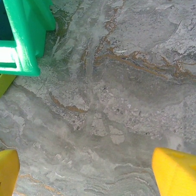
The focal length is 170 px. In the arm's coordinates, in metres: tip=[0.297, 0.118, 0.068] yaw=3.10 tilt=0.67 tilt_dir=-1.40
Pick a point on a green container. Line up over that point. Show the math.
Green container: at (23, 43)
Where the gripper would land: (95, 146)
Error right in the image ≈ -0.042 m
Error up in the image ≈ 0.073 m
Image right, in the arm's axes = (cos(yaw), sin(yaw)) = (cos(3.10), sin(3.10)) = (-0.999, 0.042)
Image up, in the arm's axes = (-sin(yaw), cos(yaw)) = (-0.042, -0.999)
Move = error right × image right + error up × image up = -0.042 × (-0.999, 0.042) + 0.073 × (-0.042, -0.999) = (0.039, -0.075) m
Goal = tip + move = (0.297, 0.118) + (0.039, -0.075) = (0.336, 0.043) m
Length of the move = √(0.039² + (-0.075)²) = 0.085 m
Lined up before moving (within 0.02 m)? 0.085 ≥ 0.02, so no
